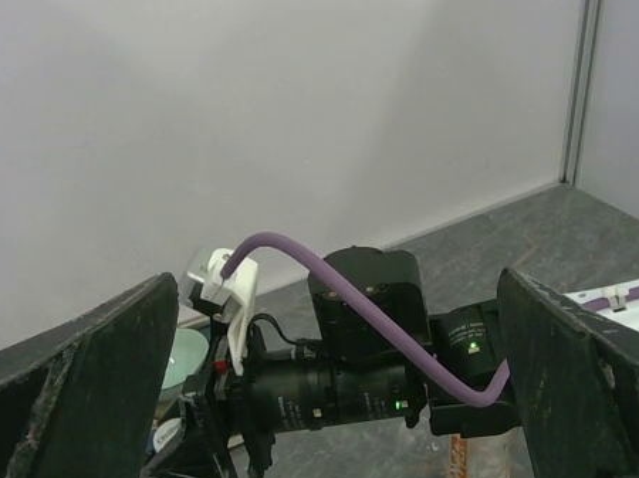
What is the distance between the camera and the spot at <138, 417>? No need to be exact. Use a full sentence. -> The image puts the spot at <138, 417> at a depth of 5 inches.
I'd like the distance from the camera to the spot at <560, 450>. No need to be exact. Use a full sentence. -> The estimated depth of the spot at <560, 450> from the camera is 4 inches.
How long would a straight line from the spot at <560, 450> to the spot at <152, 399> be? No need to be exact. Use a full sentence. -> The actual distance between the spot at <560, 450> and the spot at <152, 399> is close to 4 inches.
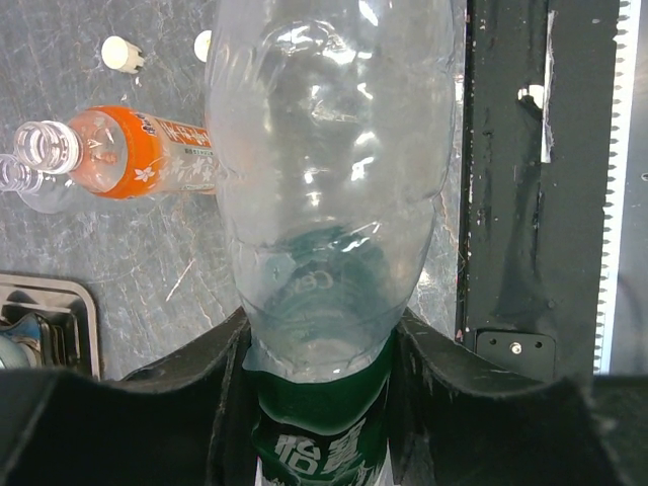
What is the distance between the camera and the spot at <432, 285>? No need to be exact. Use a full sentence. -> The image puts the spot at <432, 285> at a depth of 16 inches.
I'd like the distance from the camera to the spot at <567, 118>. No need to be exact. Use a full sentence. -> The estimated depth of the spot at <567, 118> from the camera is 13 inches.
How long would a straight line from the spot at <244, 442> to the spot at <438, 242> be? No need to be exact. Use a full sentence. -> The actual distance between the spot at <244, 442> and the spot at <438, 242> is close to 13 inches.
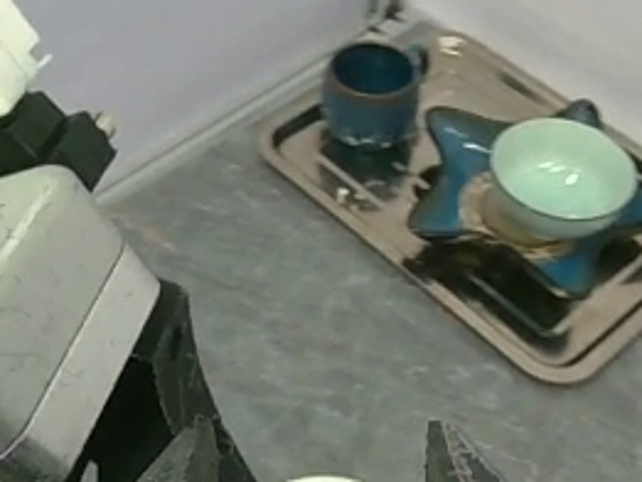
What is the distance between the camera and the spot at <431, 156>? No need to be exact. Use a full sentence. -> The image puts the spot at <431, 156> at a depth of 33 inches.
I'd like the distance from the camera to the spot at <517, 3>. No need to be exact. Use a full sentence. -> The estimated depth of the spot at <517, 3> from the camera is 36 inches.
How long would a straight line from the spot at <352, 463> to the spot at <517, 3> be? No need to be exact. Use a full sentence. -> The actual distance between the spot at <352, 463> and the spot at <517, 3> is close to 19 inches.
